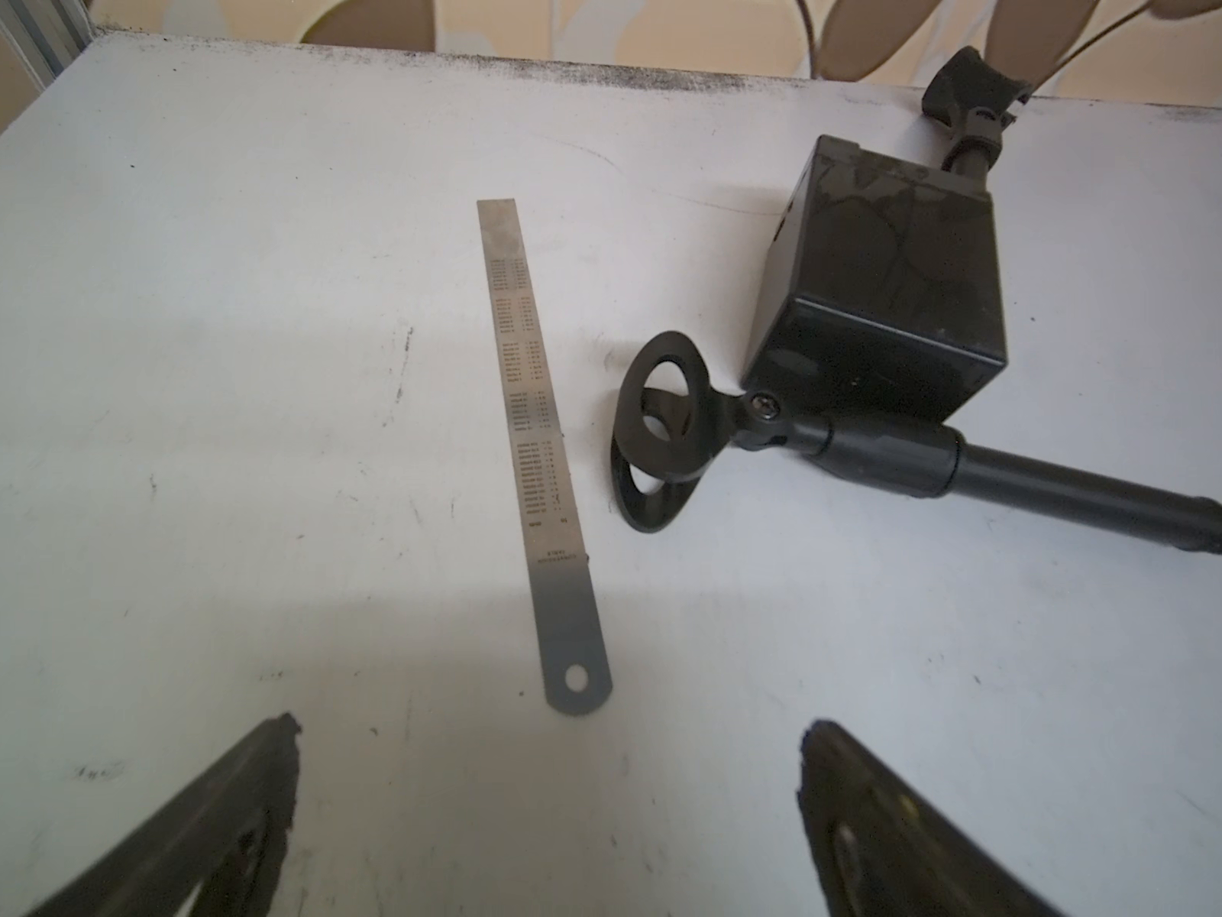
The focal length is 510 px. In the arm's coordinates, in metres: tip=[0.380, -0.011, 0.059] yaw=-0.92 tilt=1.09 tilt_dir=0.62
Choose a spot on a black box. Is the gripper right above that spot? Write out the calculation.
Black box: at (882, 300)
Spot straight below the gripper: (538, 776)
Gap right in the image ≈ 0.109 m
Gap up in the image ≈ 0.125 m
Image right, in the arm's axes = (cos(yaw), sin(yaw)) = (cos(-0.92), sin(-0.92)) = (0.606, -0.796)
Image up, in the arm's axes = (-sin(yaw), cos(yaw)) = (0.796, 0.606)
Move = gap right × image right + gap up × image up = 0.109 × (0.606, -0.796) + 0.125 × (0.796, 0.606) = (0.166, -0.011) m
New position = tip + move = (0.380, -0.011) + (0.166, -0.011) = (0.546, -0.022) m
Distance to move = √(0.166² + (-0.011)²) = 0.166 m
Lined up (within 0.02 m)? 0.166 ≥ 0.02, so no
